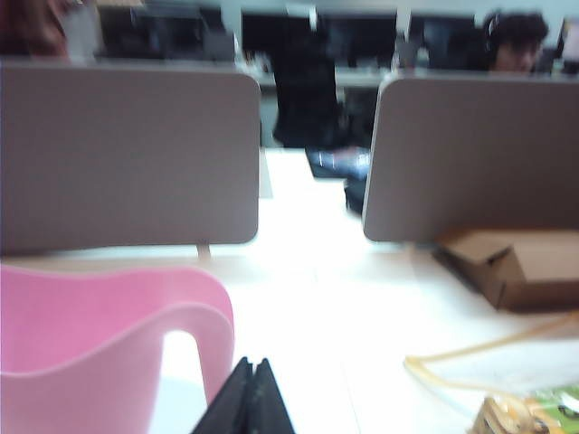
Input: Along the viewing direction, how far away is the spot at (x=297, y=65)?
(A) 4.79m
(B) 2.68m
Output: B
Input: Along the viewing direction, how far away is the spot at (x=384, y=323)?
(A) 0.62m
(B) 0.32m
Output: A
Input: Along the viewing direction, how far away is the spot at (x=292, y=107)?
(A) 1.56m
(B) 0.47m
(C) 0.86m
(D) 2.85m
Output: D
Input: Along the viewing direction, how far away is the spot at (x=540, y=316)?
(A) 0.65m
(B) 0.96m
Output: A
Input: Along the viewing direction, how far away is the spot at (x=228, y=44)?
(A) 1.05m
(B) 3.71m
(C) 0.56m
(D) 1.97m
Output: B
